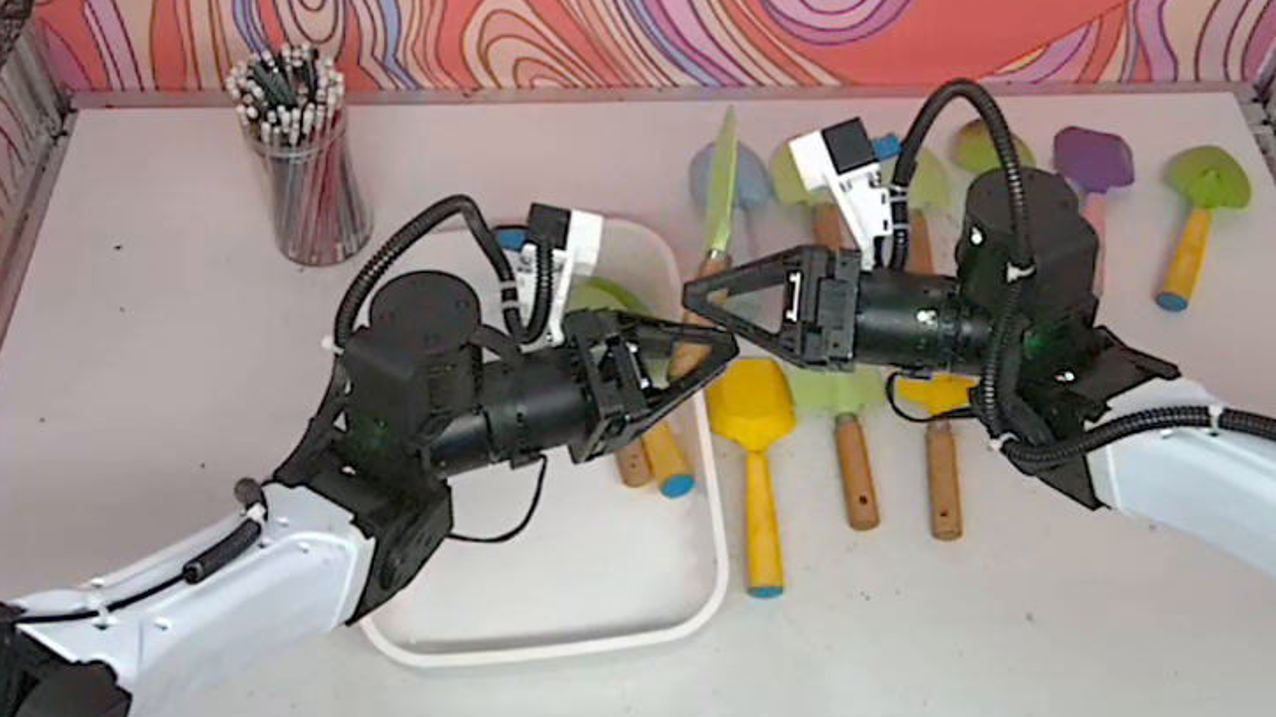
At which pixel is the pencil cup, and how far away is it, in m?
(289, 96), 0.972 m
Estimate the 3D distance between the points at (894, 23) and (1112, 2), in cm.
20.1
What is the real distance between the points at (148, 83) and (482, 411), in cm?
70.9
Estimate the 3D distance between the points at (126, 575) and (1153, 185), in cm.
95.3
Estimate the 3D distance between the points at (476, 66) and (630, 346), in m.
0.577
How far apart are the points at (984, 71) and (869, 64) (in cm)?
11.6
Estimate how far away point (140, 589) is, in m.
0.512
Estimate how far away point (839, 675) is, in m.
0.887
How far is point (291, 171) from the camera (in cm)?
102.0
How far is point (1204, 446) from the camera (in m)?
0.592
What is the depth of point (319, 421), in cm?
68.3
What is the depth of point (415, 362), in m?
0.629
